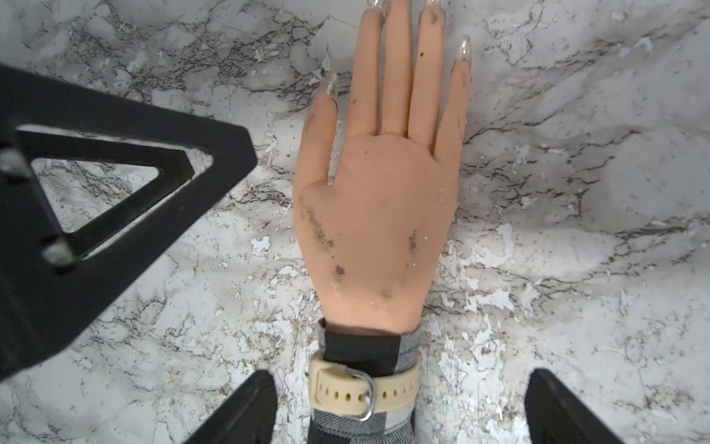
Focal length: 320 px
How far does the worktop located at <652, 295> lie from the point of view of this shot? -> 15 cm.
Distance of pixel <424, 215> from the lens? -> 16 cm.
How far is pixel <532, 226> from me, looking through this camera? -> 17 cm.
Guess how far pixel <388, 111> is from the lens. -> 17 cm.
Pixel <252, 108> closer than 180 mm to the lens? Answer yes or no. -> No.
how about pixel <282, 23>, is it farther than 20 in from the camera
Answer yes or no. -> No.
